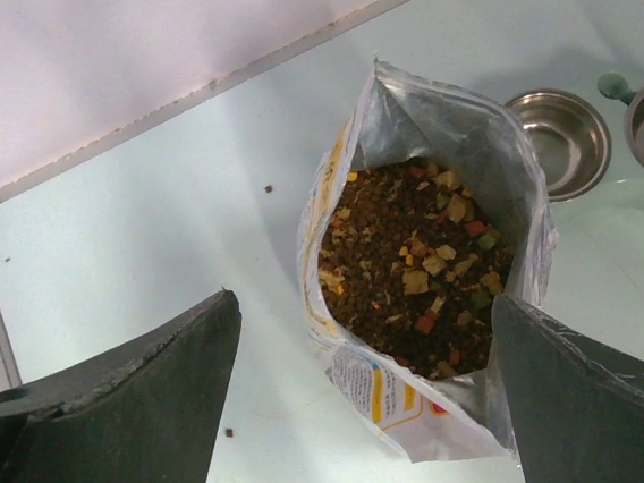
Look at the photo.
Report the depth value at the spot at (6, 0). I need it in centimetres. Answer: 46.1 cm
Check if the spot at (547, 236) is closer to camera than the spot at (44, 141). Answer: yes
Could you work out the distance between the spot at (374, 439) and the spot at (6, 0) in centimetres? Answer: 54.5 cm
